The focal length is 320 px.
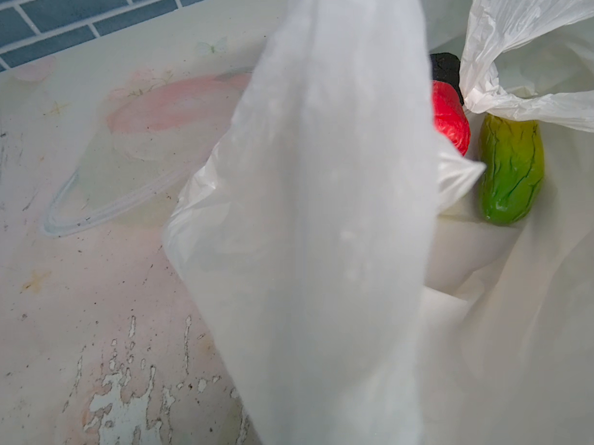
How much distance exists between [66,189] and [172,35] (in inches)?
9.60

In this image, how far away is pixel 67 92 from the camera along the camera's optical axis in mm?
455

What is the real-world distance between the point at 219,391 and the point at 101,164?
10.49 inches

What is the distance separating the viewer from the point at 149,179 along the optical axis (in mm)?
361

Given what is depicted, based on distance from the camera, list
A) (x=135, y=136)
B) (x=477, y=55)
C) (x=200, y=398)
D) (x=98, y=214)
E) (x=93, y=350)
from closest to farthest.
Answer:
(x=477, y=55) → (x=200, y=398) → (x=93, y=350) → (x=98, y=214) → (x=135, y=136)

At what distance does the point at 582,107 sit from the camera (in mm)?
150

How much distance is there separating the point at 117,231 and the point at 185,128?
0.126 metres

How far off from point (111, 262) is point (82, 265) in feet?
0.088

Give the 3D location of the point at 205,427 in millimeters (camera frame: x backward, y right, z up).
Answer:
(-235, -63, -136)

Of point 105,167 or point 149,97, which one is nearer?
point 105,167

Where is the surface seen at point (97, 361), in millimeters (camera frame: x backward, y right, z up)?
(-275, -153, -102)

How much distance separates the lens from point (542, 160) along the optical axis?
0.223m

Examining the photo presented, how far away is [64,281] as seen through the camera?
0.317m

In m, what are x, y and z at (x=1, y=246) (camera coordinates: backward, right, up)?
(-0.351, -0.276, -0.022)

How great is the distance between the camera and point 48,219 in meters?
0.358

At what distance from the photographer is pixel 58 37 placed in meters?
0.521

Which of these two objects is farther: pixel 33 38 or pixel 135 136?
pixel 33 38

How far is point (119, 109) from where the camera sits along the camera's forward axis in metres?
0.424

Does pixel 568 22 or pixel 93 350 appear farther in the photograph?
pixel 93 350

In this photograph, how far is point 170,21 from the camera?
1.656ft

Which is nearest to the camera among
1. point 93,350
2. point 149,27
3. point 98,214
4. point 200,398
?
point 200,398

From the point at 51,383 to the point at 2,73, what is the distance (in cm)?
42.0

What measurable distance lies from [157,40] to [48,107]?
6.05 inches
